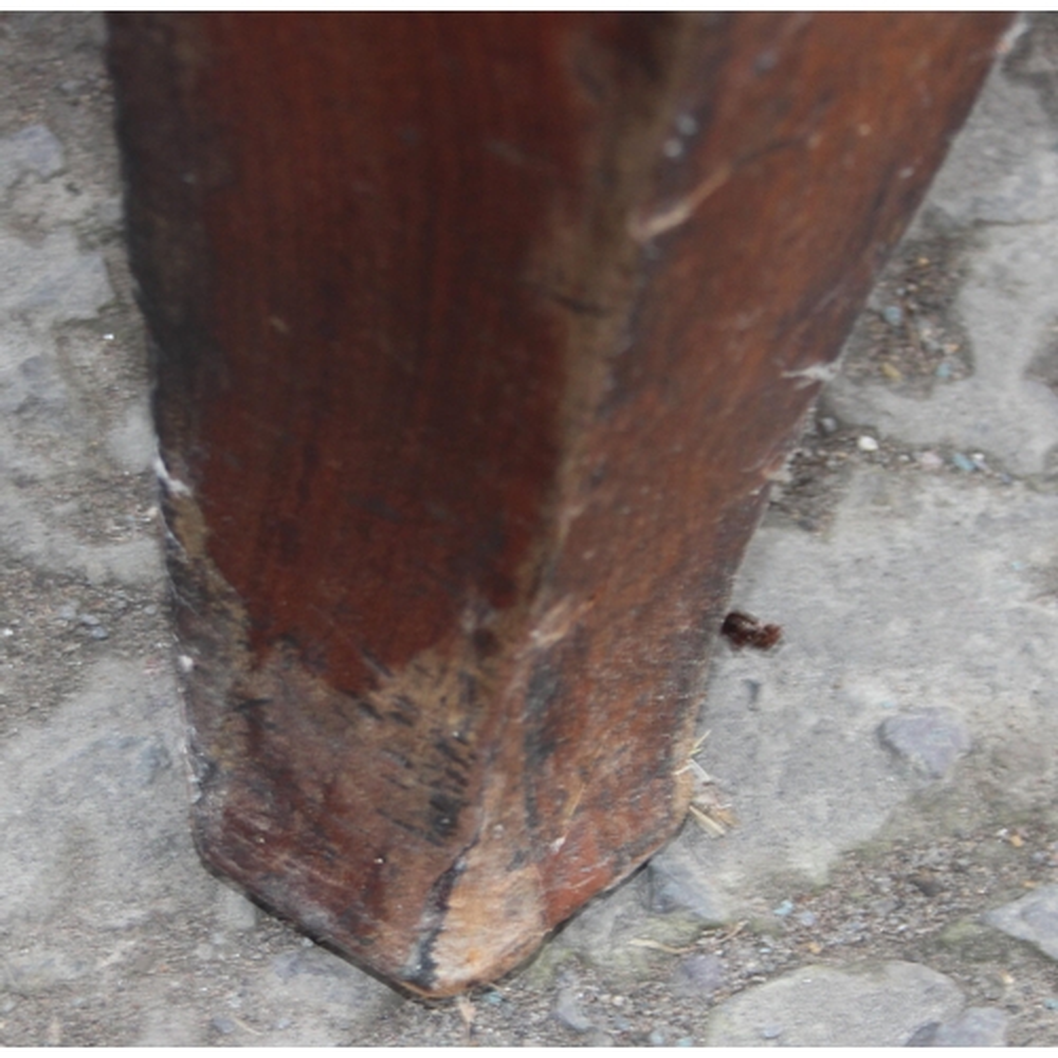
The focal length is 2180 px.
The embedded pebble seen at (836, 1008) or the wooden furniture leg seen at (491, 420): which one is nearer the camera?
The wooden furniture leg
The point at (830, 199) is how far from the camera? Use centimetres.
21.3 centimetres
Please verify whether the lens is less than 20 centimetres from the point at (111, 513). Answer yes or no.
No
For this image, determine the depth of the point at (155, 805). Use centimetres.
31.0 centimetres
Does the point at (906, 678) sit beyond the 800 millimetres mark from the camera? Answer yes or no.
No
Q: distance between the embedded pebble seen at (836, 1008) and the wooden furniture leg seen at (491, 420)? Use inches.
4.6 inches
